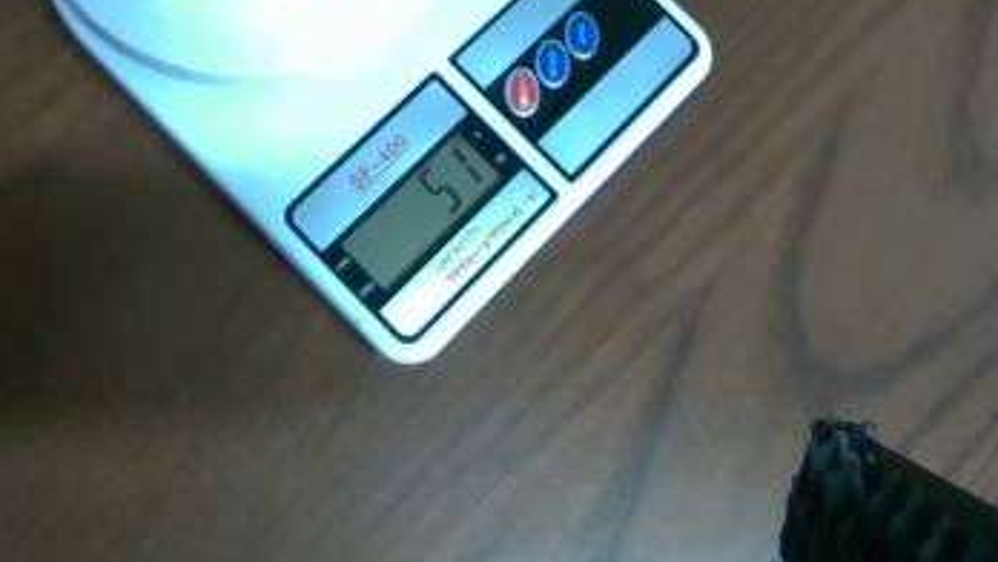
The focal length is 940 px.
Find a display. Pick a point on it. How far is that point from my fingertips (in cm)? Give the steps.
Where the fingertips would meet: at (352, 492), depth ≈ 9.5 cm
Display: at (454, 179), depth ≈ 28.8 cm
Ahead = object depth − fingertip depth = 28.8 − 9.5 = 19.3 cm
Right of the fingertips ≈ 2.9 cm
Down from the fingertips ≈ -2.9 cm
Straight-line distance = √(ahead² + right² + down²) = √(19.3² + 2.9² + (-2.9)²) = 19.7 cm
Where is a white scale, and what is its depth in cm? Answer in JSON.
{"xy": [408, 98], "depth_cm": 29.3}
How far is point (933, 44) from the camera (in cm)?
32.7
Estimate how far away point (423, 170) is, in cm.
28.8
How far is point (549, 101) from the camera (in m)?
0.297
